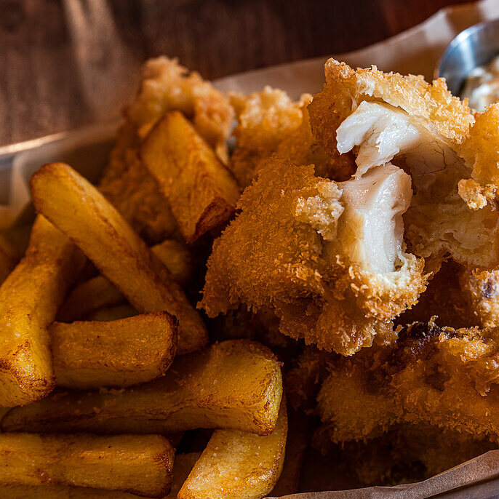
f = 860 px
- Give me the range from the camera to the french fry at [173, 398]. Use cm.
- Looks like 19.8 cm.
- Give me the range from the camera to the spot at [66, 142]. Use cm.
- Looks like 27.7 cm.
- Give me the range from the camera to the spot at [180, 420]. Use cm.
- Looks like 20.0 cm.
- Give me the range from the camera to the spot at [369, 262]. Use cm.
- Looks like 17.8 cm.
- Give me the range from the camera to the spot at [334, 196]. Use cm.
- Looks like 18.0 cm.
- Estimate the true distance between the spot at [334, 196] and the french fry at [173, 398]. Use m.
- About 0.061 m.
